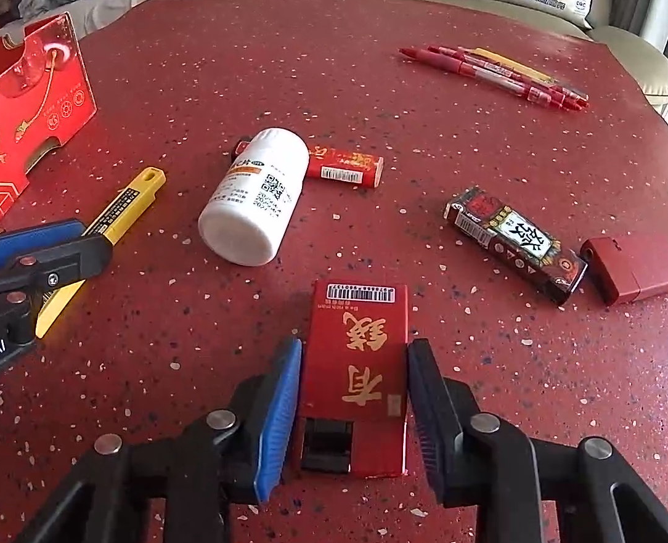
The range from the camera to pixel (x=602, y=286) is 0.141m.
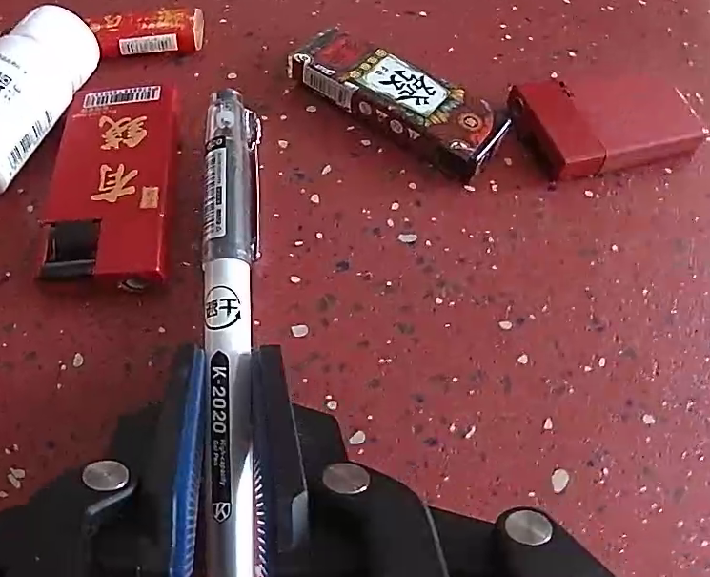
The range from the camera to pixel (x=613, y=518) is 0.122m.
